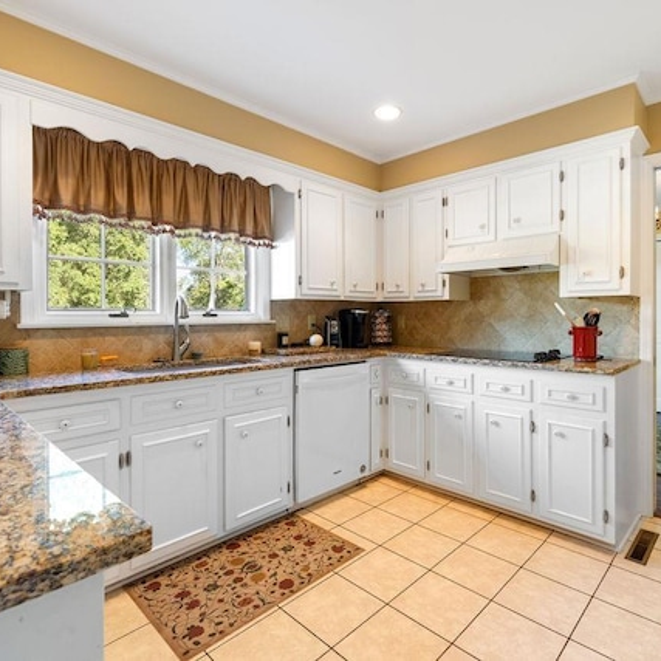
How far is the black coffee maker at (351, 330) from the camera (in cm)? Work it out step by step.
Opposite edges: (354, 308), (354, 348)
True size ≈ 34.0 cm
Size in the image = 348 - 308 = 40 px
Focal length ≈ 440 px
Depth = focal length × true size / size in the image = 440 × 34.0 / 40 = 374.0 cm
